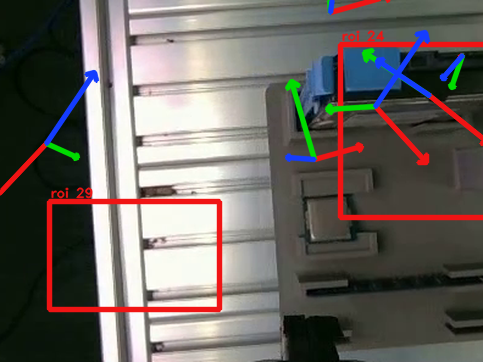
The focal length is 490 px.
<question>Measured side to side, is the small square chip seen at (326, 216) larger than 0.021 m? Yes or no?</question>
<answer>yes</answer>
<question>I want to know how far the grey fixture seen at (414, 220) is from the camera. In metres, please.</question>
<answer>0.371</answer>
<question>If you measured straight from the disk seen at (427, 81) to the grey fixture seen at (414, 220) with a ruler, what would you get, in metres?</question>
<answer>0.172</answer>
